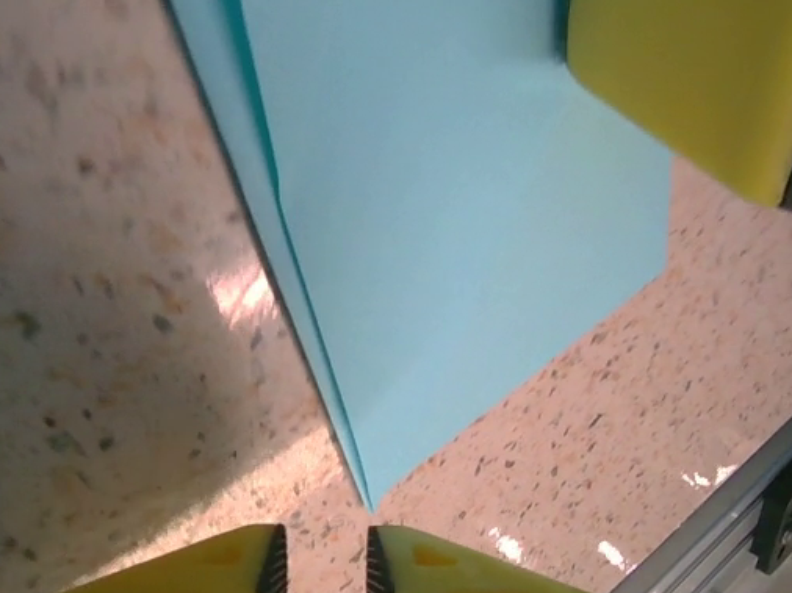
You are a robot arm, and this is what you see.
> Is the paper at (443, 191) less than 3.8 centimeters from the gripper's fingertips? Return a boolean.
false
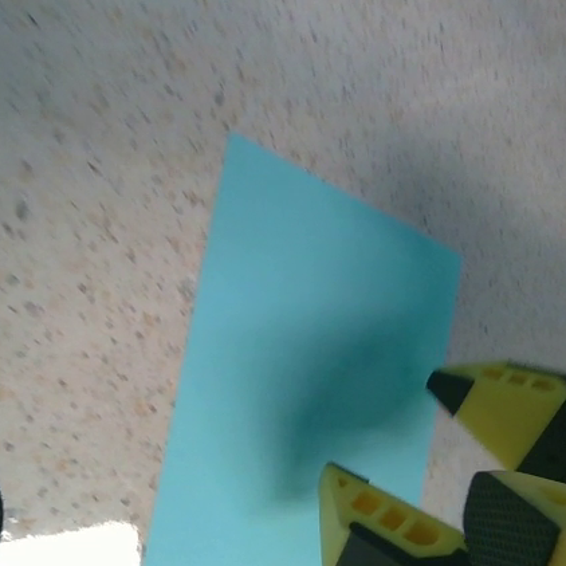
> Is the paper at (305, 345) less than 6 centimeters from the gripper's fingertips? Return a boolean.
false
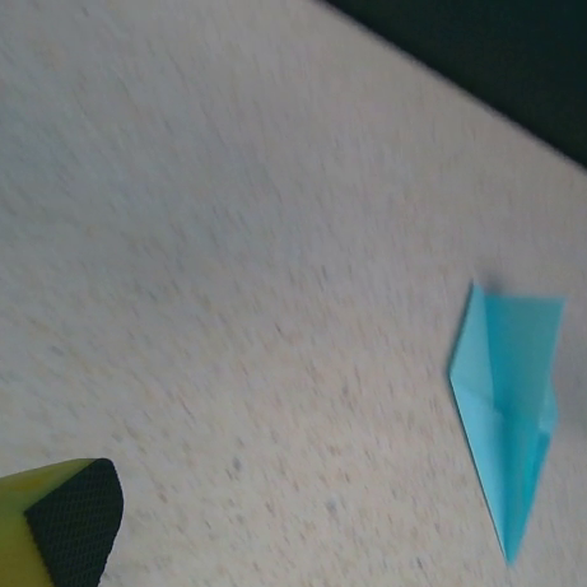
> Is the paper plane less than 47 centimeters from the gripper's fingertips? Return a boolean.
true
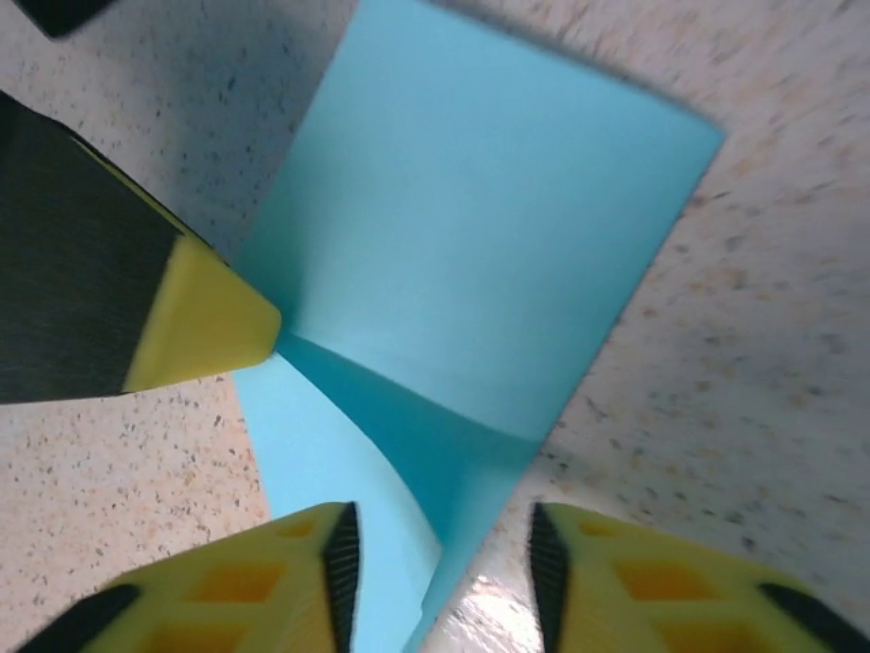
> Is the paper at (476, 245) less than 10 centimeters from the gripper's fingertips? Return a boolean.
true
